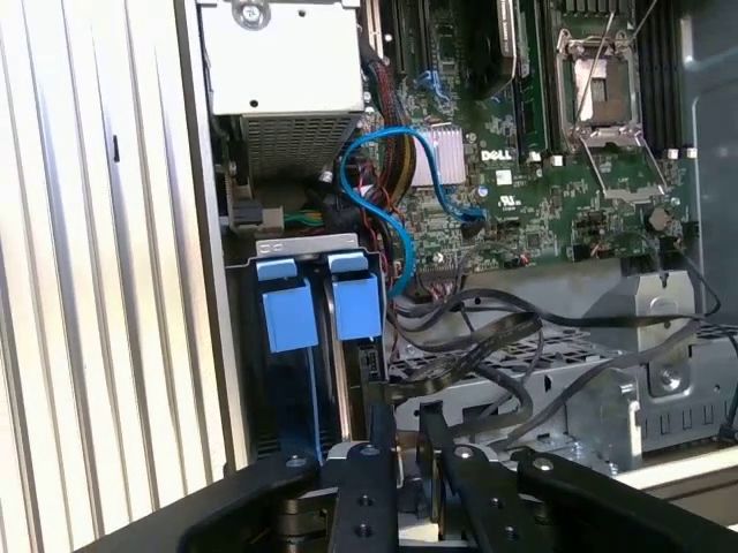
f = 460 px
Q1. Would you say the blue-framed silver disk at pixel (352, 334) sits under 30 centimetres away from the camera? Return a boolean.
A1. True

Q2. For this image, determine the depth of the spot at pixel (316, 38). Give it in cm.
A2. 19 centimetres.

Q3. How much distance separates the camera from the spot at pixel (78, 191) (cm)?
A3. 31 centimetres.

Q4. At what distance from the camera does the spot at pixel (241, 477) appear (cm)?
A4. 10 centimetres.

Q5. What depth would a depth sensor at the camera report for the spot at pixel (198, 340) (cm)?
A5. 34 centimetres.

